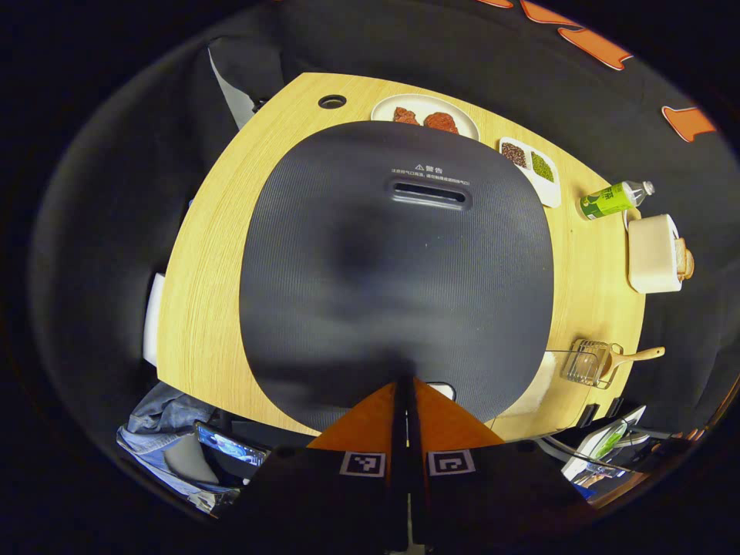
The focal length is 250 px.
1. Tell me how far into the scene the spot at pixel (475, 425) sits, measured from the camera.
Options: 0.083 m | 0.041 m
0.083 m
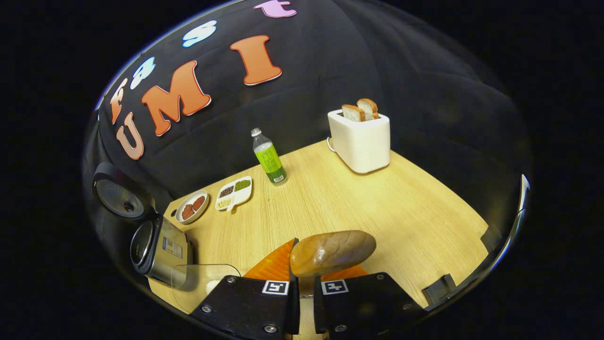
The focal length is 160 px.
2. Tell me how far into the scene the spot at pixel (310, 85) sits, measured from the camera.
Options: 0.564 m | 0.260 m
0.564 m
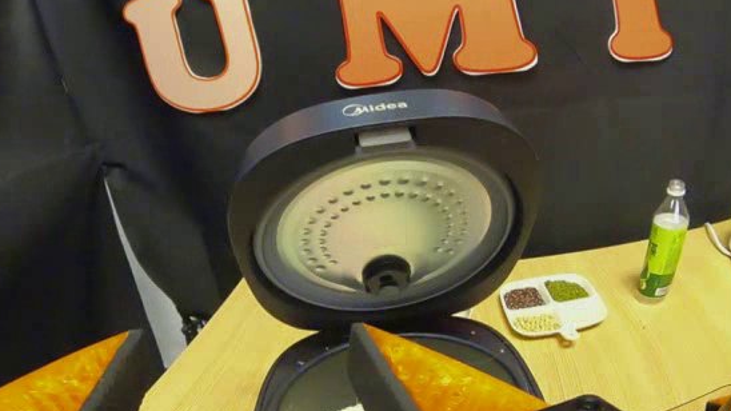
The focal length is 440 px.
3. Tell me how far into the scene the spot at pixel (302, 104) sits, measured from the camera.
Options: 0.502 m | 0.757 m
0.757 m
